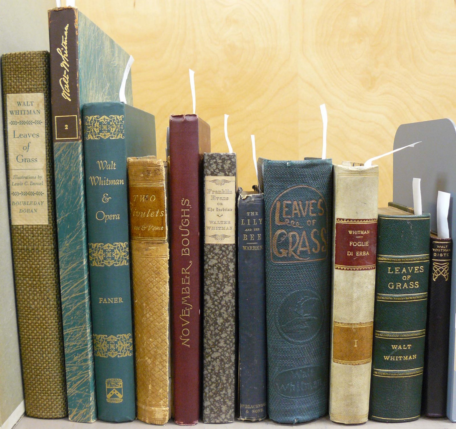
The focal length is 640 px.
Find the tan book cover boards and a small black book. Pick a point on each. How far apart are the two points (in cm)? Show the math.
Tan book cover boards: at (149, 286), depth ≈ 47.4 cm
Small black book: at (437, 328), depth ≈ 48.2 cm
Difference across the image ≈ 21.8 cm
Depth difference = 48.2 - 47.4 = 0.8 cm
Total distance = √(difference across the image² + depth difference²) = √(21.8² + 0.8²) = 21.8 cm
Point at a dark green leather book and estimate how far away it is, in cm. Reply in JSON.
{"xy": [112, 247], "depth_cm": 47.3}
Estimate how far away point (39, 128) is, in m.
0.469
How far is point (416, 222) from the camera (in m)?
0.470
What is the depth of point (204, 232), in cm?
48.2
